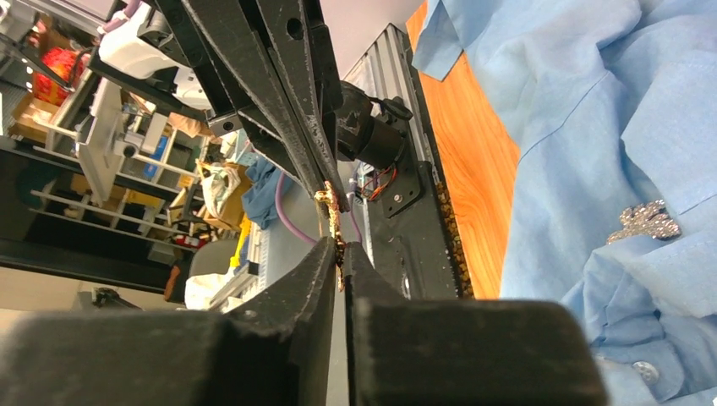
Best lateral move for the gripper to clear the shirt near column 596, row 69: left.
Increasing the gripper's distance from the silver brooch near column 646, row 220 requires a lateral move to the left.
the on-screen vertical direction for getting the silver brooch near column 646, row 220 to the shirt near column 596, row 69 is up
